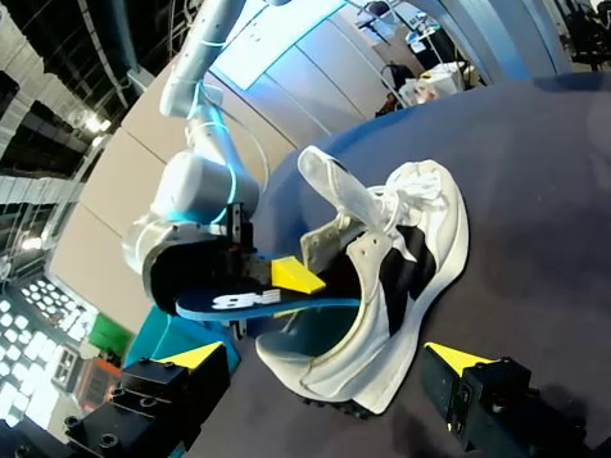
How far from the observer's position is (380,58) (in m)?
2.596

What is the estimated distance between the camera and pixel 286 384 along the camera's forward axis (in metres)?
0.184

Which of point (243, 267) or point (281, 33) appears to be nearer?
point (243, 267)

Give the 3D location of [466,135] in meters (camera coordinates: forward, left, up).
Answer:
(0.349, -0.245, 0.150)

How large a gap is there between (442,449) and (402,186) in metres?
0.236

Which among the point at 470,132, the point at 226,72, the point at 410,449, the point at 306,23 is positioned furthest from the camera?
the point at 226,72

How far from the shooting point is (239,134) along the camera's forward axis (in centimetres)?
212.1

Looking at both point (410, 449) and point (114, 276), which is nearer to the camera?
point (410, 449)

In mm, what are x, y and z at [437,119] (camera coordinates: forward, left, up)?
(439, -242, 210)

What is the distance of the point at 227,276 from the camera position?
0.800 feet

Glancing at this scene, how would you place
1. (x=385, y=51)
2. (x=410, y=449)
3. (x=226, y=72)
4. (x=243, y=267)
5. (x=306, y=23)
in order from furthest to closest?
1. (x=385, y=51)
2. (x=226, y=72)
3. (x=306, y=23)
4. (x=243, y=267)
5. (x=410, y=449)

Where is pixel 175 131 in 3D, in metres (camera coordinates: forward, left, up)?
(2.000, 1.105, 0.829)

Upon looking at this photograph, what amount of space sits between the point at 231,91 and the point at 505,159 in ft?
7.293

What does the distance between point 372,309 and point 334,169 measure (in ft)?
0.352

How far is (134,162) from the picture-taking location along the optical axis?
193.6 cm

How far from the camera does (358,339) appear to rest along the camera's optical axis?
0.185 metres

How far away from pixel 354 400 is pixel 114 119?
7242mm

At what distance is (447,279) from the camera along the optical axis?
0.735ft

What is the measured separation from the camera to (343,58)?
2.410 m

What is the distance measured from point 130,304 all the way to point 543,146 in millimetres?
2903

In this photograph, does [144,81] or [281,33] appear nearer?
[281,33]

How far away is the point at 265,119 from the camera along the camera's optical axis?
217.7 centimetres

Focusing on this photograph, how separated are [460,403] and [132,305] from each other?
2.820 metres
